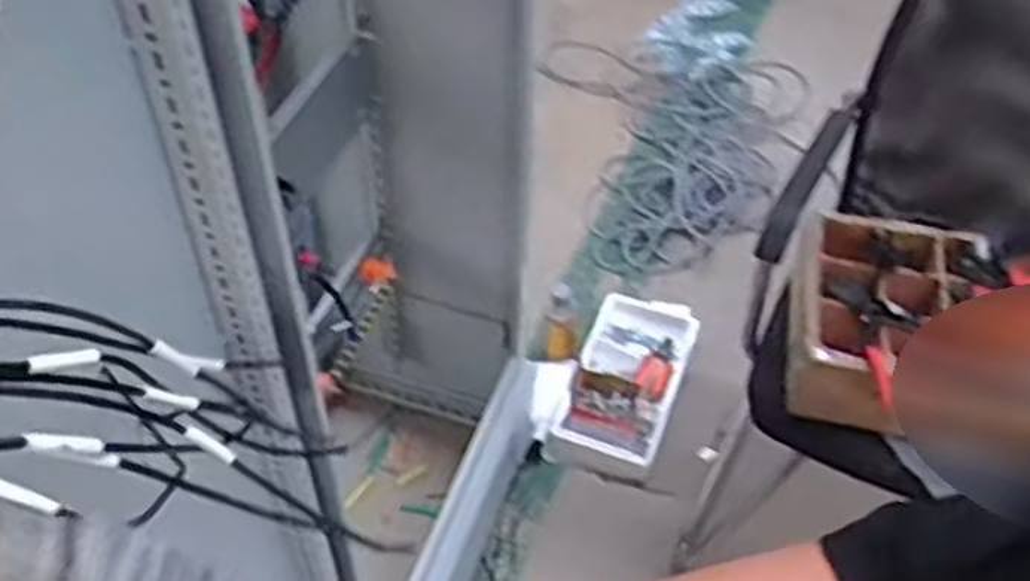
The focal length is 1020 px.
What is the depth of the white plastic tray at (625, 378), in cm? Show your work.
Edge pixels: (658, 301), (603, 454)
Actual size ~ 28.3 cm
Size in the image = sqrt((658 - 603)**2 + (454 - 301)**2) = 163 px
Distance = focal length * actual size / size in the image = 1020 * 28.3 / 163 = 177.1 cm
